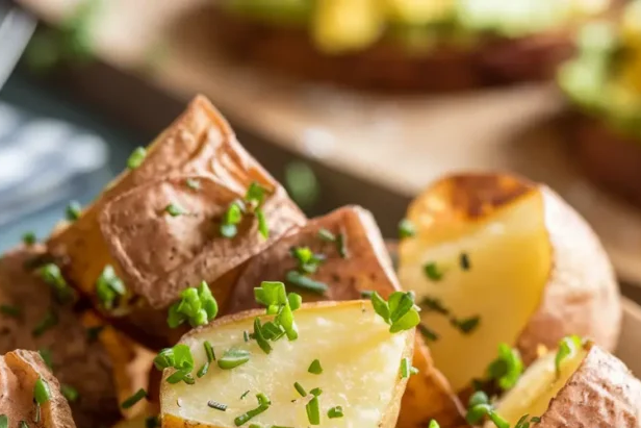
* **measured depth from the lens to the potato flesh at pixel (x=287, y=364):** 33.2 centimeters
